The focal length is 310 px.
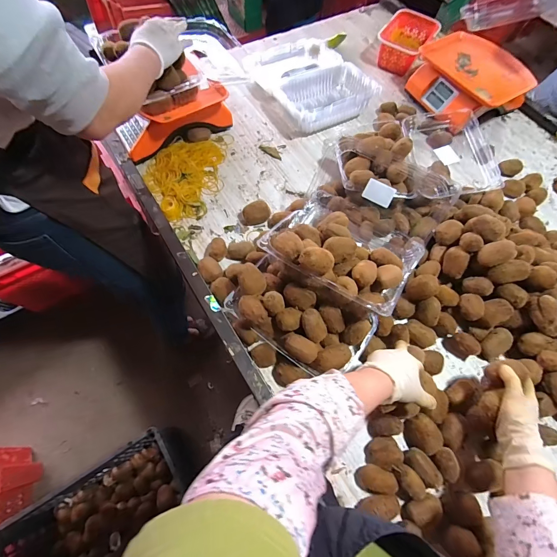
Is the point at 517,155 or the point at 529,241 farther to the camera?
the point at 517,155

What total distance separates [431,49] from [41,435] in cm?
193.1

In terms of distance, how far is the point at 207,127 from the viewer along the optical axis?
843 mm

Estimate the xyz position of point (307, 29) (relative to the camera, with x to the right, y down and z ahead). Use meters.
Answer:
(0.107, -0.909, 1.130)

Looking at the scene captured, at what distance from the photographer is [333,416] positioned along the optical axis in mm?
320

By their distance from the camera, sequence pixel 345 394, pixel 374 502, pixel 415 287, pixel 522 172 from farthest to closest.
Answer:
pixel 522 172, pixel 415 287, pixel 374 502, pixel 345 394

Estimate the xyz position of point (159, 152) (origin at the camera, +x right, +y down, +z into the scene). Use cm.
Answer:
(-31.5, -33.4, 82.0)

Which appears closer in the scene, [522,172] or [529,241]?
[529,241]

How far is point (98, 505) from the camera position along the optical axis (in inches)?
41.41

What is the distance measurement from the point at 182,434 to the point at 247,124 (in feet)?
3.72

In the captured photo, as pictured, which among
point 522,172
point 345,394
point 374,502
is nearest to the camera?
point 345,394

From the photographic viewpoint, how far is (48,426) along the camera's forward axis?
122.9cm

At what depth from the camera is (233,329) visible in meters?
0.62

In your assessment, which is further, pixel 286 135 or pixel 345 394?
pixel 286 135

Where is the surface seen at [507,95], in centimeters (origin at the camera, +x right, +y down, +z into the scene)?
(63.6, -50.8, 86.0)

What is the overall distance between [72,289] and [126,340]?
0.28 metres

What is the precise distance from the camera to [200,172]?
808 millimetres

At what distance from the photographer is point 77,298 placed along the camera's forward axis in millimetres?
1230

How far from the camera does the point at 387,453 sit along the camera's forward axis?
543 millimetres

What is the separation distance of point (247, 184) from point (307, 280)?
0.37 metres

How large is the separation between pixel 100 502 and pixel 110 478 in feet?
0.31

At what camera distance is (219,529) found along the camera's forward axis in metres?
0.17

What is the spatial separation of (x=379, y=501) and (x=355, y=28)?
143.7 cm
